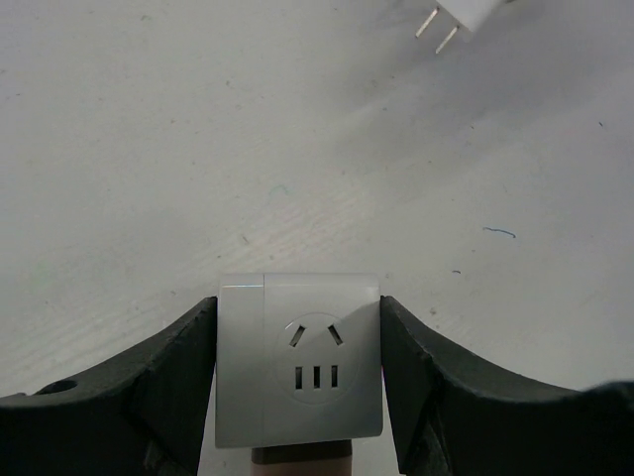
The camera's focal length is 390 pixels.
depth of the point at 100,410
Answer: 6.5 centimeters
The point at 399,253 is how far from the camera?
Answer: 24.6 centimeters
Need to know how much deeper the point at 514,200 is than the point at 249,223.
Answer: 3.8 centimeters
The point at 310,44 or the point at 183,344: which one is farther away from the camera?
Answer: The point at 310,44
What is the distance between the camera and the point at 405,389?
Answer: 10.7 centimeters
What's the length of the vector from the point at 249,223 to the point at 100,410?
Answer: 17.2 centimeters
